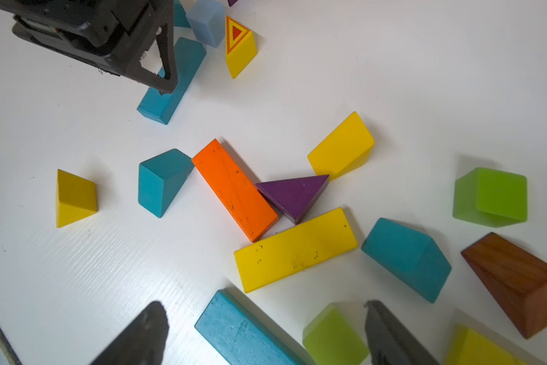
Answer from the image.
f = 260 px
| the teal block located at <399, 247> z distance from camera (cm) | 18.5 |
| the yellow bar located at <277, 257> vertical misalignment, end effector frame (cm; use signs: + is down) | 5.8 |
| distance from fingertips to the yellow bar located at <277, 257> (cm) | 10.6 |
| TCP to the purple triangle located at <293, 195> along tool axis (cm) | 10.8 |
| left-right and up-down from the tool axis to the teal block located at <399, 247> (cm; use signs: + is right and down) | (9.7, 4.0) |
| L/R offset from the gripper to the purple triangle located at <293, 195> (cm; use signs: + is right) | 2.4 |
